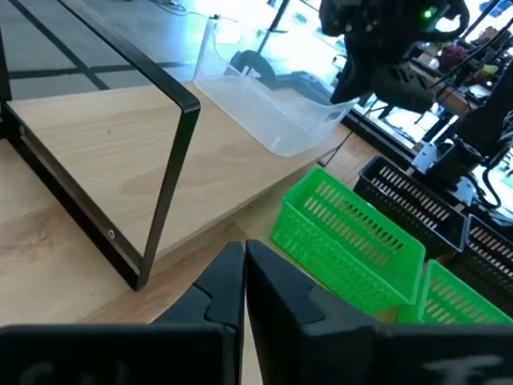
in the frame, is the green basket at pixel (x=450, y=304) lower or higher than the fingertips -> lower
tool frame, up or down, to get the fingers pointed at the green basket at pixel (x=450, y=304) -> down
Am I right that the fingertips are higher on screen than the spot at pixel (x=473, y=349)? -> yes
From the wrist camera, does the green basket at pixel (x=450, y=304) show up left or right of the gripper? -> right
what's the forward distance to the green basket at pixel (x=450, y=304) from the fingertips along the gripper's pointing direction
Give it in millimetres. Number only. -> 217
